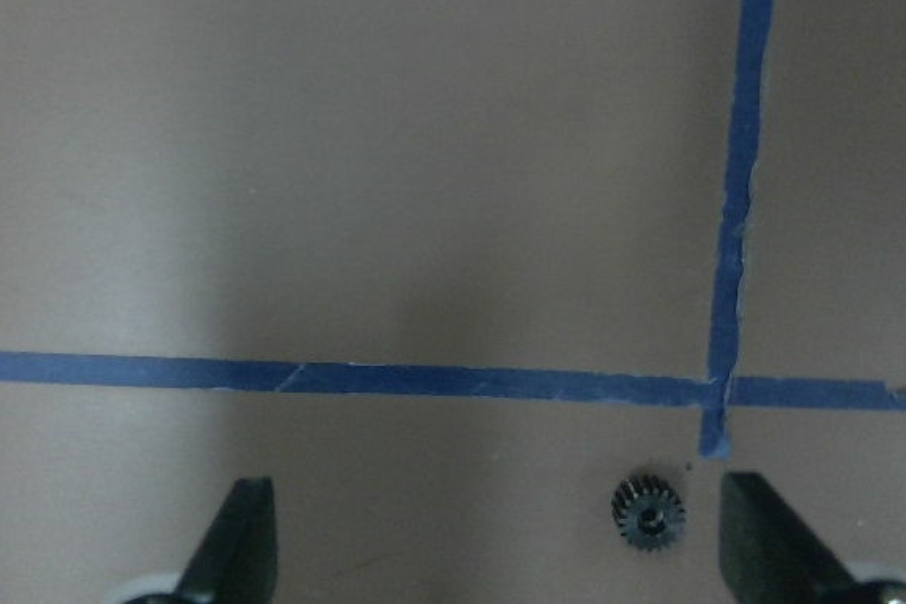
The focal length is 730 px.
[request] how far in front of the tool tip is the small dark toothed gear near x=646, y=505, along the approach
(a) 105 mm (b) 52 mm (c) 150 mm (d) 74 mm
[reply] (d) 74 mm
[request] Before approaching the small dark toothed gear near x=646, y=505, how far must I move horizontally and vertically to be lined up?
(a) 56 mm to the right, 41 mm down (b) 56 mm to the right, 41 mm up (c) 56 mm to the left, 41 mm up (d) 56 mm to the left, 41 mm down
[reply] (a) 56 mm to the right, 41 mm down
